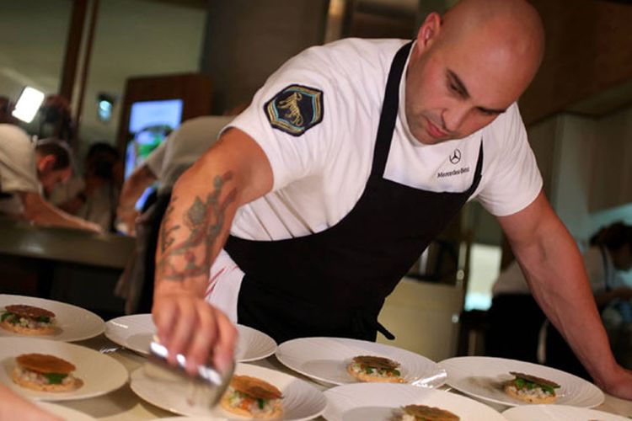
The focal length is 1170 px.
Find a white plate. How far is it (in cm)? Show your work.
Pixel: (146, 329)
Opposite edges: (105, 329), (275, 348)
Size in the image = √((275 − 105)² + (348 − 329)²) = 171 px
True size ≈ 27.1 cm
Distance = focal length × true size ÷ size in the image = 1170 × 27.1 ÷ 171 = 185.4 cm
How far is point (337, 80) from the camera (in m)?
1.957
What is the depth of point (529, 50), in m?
1.890
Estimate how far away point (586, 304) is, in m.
2.260
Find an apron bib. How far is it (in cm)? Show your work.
Pixel: (345, 250)
Opposite edges: (267, 333), (482, 144)
Size in the image = √((482 − 267)² + (333 − 144)²) = 286 px
True size ≈ 51.4 cm
Distance = focal length × true size ÷ size in the image = 1170 × 51.4 ÷ 286 = 210.3 cm
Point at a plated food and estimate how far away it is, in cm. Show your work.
Pixel: (498, 376)
Opposite edges: (439, 363), (602, 393)
Size in the image = √((602 − 439)² + (393 − 363)²) = 166 px
True size ≈ 28.6 cm
Distance = focal length × true size ÷ size in the image = 1170 × 28.6 ÷ 166 = 201.6 cm
